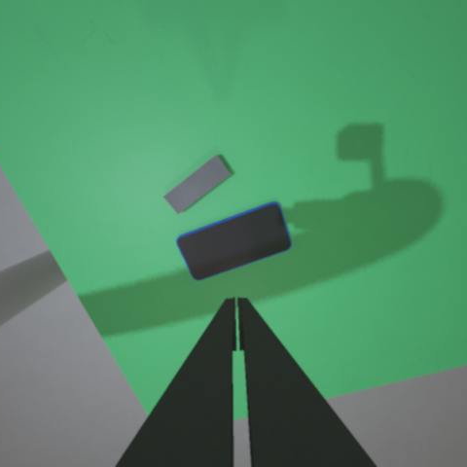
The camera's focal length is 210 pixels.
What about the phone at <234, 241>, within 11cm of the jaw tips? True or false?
false
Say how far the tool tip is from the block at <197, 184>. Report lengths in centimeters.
19.0cm
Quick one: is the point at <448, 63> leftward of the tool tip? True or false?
false
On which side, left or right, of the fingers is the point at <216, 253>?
left
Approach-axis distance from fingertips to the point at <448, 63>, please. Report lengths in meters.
0.189m
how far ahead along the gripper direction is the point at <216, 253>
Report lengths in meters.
0.183m
